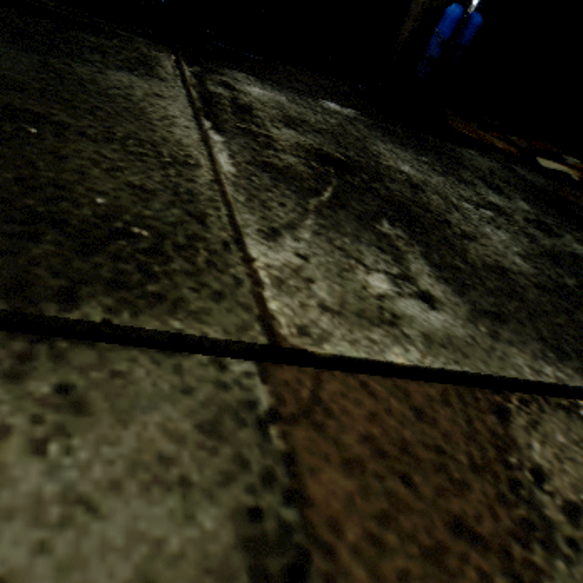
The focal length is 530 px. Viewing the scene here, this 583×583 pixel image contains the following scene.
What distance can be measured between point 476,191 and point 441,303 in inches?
102

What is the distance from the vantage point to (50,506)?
1160 mm

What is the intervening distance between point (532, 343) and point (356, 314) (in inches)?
41.4

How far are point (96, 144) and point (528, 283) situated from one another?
2.73 m

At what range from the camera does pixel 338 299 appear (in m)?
2.35

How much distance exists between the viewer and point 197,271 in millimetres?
2078

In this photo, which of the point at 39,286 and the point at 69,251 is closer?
the point at 39,286

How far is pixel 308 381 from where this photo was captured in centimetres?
183

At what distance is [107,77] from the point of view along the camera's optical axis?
11.4 ft

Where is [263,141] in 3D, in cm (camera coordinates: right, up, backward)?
(-21, 107, -369)

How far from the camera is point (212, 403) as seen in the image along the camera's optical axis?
5.18ft

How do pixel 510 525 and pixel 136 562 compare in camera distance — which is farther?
pixel 510 525

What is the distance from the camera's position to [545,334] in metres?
2.94

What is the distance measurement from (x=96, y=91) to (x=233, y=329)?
217 centimetres

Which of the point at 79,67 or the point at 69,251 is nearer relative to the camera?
the point at 69,251

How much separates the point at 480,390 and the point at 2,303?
1.78 metres

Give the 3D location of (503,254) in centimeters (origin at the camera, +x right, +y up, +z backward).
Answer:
(144, 27, -375)

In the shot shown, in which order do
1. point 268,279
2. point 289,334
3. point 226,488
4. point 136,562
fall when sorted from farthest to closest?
point 268,279, point 289,334, point 226,488, point 136,562

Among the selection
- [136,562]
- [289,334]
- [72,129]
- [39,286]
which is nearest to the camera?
[136,562]

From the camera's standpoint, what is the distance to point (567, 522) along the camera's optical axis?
5.99ft

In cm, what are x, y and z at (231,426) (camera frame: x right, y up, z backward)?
(-17, -37, -154)

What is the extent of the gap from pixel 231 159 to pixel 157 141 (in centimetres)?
46

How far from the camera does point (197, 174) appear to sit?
2798 millimetres
